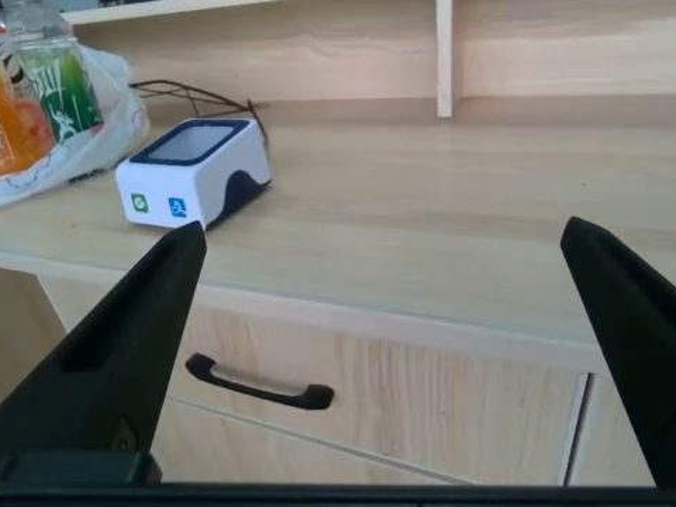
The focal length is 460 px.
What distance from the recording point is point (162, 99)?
85.6 centimetres

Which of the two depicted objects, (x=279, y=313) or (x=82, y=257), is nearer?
(x=279, y=313)

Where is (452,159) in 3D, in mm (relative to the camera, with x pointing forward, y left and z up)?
(486, -120, 98)

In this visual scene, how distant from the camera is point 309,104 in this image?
74.9 centimetres

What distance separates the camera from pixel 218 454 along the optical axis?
505 millimetres

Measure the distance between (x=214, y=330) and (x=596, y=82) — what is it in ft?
1.876

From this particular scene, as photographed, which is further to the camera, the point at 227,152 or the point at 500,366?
the point at 227,152

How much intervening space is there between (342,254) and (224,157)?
0.454ft

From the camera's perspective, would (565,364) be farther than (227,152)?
No

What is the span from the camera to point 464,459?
34.1 cm

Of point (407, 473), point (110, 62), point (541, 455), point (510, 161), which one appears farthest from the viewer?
point (110, 62)

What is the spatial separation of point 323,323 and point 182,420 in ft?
0.879

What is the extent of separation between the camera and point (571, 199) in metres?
0.390

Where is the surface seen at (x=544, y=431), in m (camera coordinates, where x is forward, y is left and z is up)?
(0.292, -0.132, -0.114)

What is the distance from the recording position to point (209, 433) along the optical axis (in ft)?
1.588

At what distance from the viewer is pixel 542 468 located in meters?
0.314

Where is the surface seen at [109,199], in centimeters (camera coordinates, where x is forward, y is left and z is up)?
(51.1, 25.0, 5.9)

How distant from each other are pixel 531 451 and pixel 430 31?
557 mm

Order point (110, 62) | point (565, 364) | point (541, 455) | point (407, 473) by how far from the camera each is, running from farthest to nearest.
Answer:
point (110, 62)
point (407, 473)
point (541, 455)
point (565, 364)

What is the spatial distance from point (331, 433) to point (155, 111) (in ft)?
2.160

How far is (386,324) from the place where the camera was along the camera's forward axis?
295mm

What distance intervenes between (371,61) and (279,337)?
1.706 ft

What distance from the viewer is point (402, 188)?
44.5 cm
